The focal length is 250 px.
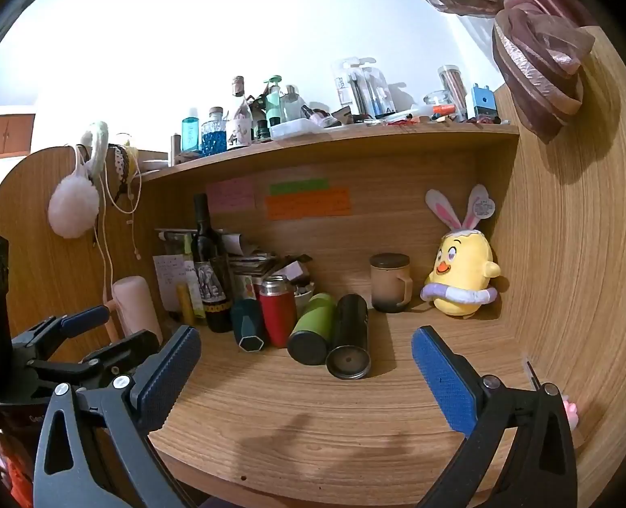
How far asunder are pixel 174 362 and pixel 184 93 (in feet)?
2.757

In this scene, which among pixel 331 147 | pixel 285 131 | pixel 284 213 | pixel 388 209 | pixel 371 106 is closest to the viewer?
pixel 285 131

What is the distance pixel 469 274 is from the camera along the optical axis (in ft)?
1.316

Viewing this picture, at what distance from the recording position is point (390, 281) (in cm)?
50.2

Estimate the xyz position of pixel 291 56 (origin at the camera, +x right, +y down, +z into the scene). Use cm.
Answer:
(-5.4, -53.7, 52.1)

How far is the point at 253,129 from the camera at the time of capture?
436 mm

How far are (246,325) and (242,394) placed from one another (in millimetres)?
138

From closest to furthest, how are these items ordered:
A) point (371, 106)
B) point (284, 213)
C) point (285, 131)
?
point (285, 131), point (371, 106), point (284, 213)

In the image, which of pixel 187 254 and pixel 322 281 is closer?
pixel 187 254

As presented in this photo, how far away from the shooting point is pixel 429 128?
0.309 m

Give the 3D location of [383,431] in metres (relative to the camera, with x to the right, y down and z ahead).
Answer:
(0.084, 0.205, 0.227)

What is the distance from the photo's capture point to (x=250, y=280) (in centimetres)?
53.9

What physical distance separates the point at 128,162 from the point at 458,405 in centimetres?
61.0

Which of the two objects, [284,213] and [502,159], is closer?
[502,159]

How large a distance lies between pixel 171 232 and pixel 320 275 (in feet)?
1.269

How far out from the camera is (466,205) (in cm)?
50.9

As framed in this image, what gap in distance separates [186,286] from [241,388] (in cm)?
30.2

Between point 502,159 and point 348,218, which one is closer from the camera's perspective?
point 502,159

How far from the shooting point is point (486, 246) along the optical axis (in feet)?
1.311

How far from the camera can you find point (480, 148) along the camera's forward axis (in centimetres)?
41.1

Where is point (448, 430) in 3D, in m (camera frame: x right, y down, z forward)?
(0.159, 0.202, 0.203)

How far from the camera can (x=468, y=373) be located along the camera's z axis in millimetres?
67

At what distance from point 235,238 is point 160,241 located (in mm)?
224
